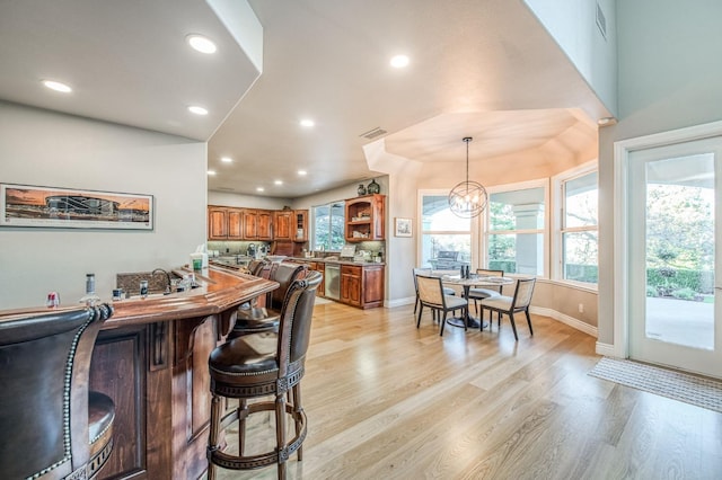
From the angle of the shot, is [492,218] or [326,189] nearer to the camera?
[492,218]

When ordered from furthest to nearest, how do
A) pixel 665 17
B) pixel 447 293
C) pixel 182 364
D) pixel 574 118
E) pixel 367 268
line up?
pixel 367 268 > pixel 447 293 > pixel 574 118 > pixel 665 17 > pixel 182 364

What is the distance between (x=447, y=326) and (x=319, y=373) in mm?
2414

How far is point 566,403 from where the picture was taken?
2.47 m

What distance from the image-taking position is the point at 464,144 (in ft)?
16.3

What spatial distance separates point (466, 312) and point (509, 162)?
3.00 metres

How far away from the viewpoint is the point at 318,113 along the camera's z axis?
3248 millimetres

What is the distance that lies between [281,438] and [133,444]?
0.68m

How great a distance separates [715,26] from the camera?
2.90 m

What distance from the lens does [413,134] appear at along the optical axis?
4.57 m

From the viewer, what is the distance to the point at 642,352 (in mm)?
3295

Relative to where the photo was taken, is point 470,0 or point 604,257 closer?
point 470,0

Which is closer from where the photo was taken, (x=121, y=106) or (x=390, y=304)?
(x=121, y=106)

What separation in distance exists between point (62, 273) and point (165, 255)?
782 millimetres

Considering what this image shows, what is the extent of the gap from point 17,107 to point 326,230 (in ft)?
19.9

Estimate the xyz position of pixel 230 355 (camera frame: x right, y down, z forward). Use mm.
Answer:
(-657, 583, 1531)

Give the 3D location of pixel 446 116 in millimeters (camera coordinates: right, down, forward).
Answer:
(1089, -1579, 3879)

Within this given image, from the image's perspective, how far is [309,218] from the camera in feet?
28.5

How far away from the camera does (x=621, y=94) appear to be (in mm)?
3402

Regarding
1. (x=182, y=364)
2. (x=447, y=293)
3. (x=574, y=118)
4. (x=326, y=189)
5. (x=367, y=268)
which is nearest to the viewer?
(x=182, y=364)

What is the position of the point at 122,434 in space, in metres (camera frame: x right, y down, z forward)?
(-1.10, 0.89, 1.39)

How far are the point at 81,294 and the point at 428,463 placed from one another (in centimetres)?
323

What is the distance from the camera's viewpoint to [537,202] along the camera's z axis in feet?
17.6
